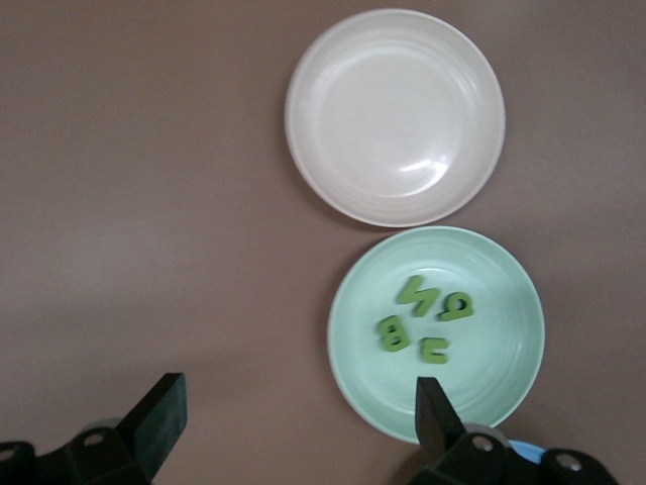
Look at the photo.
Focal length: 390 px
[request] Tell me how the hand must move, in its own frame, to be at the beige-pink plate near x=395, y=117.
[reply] 7.6 centimeters to the right, 16.6 centimeters up, 22.3 centimeters forward
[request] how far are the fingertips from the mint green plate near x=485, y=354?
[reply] approximately 26.6 centimeters
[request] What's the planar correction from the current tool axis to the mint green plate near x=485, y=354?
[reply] 16.2 centimeters to the right, 5.8 centimeters down
